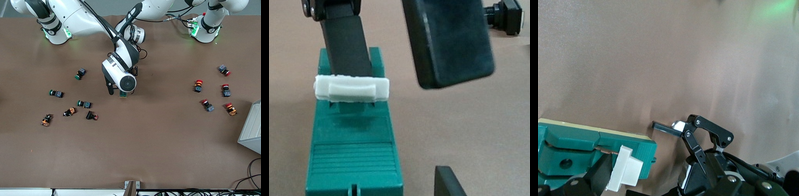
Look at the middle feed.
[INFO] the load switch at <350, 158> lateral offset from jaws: 0.4 centimetres to the right
